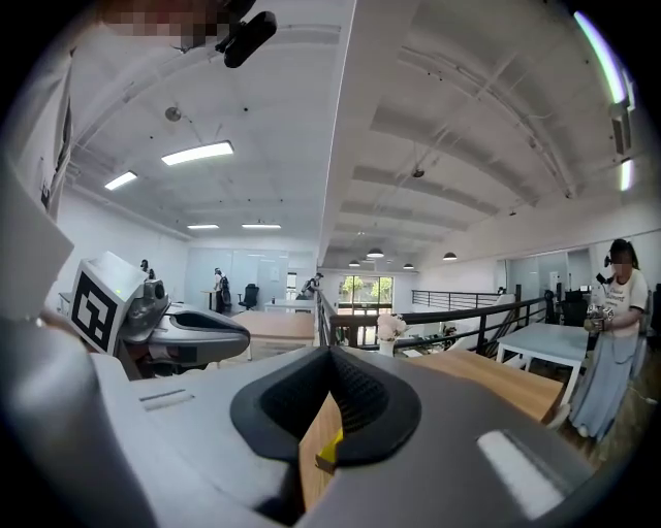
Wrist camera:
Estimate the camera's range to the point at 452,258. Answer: Looks like 4.567 m.
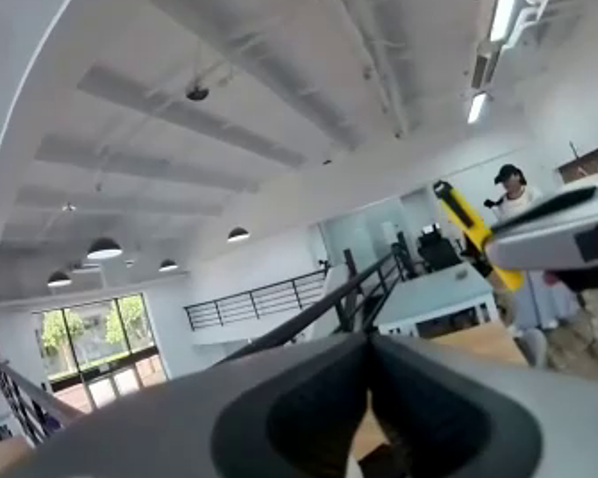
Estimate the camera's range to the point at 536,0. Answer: Looks like 1.195 m.
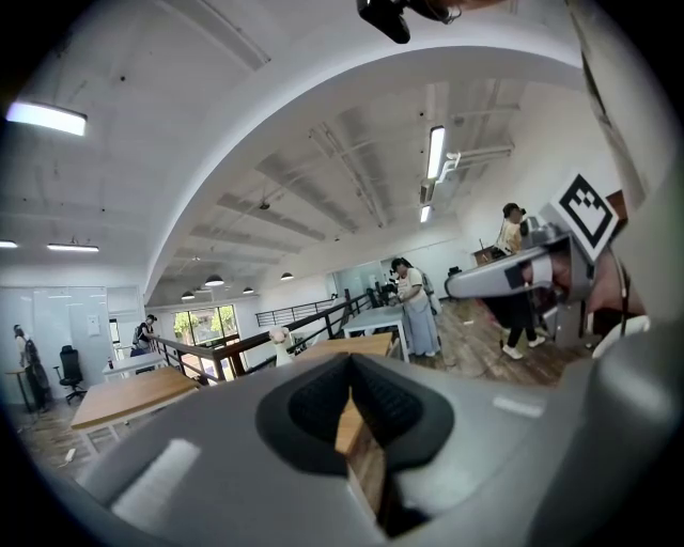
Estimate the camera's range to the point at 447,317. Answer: Looks like 3.404 m.
